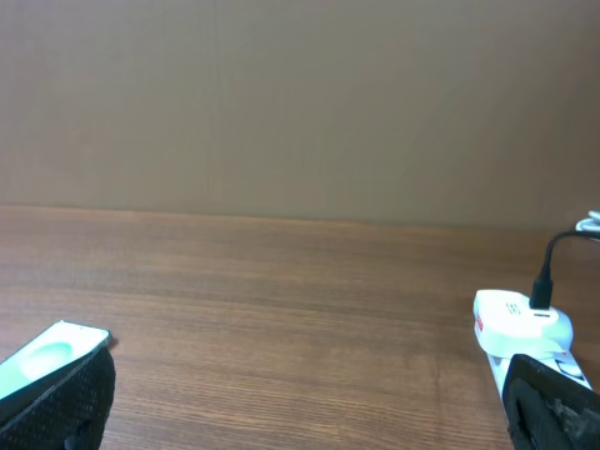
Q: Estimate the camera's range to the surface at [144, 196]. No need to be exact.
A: Roughly 677 millimetres.
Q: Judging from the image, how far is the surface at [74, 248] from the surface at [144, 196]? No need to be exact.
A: Just about 147 millimetres.
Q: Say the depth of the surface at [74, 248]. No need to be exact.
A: 565 millimetres, roughly.
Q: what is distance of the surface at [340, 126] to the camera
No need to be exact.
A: Its depth is about 572 millimetres.
